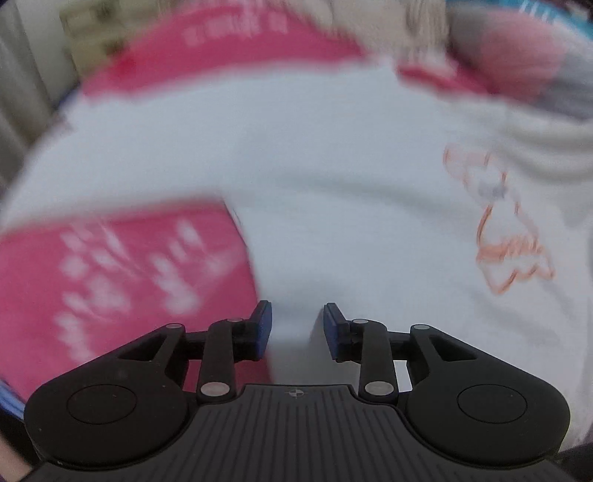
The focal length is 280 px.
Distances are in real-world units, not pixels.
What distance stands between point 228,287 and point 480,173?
0.298m

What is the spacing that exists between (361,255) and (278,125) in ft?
0.498

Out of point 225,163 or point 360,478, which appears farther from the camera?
point 225,163

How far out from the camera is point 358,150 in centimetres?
25.5

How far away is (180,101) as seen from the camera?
26.8 centimetres

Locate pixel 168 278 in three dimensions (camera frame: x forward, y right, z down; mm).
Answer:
(184, -94, 25)

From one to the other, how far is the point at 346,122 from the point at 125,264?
24.8 centimetres

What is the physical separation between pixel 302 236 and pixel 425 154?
6.85 inches

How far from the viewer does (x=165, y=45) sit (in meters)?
0.335

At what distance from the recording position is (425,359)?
0.237ft

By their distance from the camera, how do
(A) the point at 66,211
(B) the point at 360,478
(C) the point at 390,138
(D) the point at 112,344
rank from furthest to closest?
(C) the point at 390,138
(A) the point at 66,211
(D) the point at 112,344
(B) the point at 360,478

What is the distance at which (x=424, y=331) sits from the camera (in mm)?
92

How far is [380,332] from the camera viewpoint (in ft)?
0.307

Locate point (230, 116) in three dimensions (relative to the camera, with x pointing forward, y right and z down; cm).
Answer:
(25.9, -7.1, -13.0)

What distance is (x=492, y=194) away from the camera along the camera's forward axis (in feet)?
0.850

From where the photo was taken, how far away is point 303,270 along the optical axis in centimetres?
19.1

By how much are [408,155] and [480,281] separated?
0.144 metres

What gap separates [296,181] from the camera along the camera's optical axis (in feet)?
0.744

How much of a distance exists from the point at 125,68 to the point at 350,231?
409 millimetres

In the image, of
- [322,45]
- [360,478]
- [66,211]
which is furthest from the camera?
[322,45]

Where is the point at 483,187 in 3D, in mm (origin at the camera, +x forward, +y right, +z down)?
(262, 210, -65)

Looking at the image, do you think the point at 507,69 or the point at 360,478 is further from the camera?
the point at 507,69

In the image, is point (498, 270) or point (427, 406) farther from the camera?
point (498, 270)
